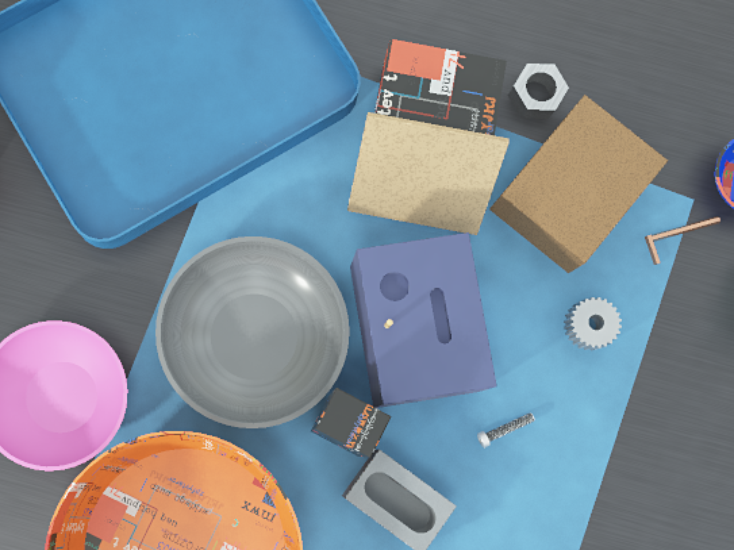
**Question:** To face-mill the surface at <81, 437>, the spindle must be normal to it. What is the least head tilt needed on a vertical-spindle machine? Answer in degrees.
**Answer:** 39

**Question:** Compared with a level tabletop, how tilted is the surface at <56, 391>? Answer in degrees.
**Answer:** 0

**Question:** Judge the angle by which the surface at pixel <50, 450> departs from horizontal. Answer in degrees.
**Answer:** 45

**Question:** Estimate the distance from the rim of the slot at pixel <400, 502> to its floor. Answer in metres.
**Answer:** 0.03

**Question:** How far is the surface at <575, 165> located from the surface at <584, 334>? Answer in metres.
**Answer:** 0.13

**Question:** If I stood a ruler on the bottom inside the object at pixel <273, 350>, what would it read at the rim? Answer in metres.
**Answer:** 0.04

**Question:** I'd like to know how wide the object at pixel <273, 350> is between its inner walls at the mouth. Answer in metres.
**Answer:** 0.14

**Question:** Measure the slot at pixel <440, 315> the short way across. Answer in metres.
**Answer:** 0.01

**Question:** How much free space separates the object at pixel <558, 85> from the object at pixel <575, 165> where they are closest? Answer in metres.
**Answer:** 0.01

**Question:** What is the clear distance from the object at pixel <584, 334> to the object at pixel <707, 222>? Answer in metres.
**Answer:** 0.05

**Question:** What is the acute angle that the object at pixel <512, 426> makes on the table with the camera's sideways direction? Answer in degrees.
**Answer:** 25

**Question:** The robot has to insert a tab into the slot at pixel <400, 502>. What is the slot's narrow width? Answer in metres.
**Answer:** 0.02

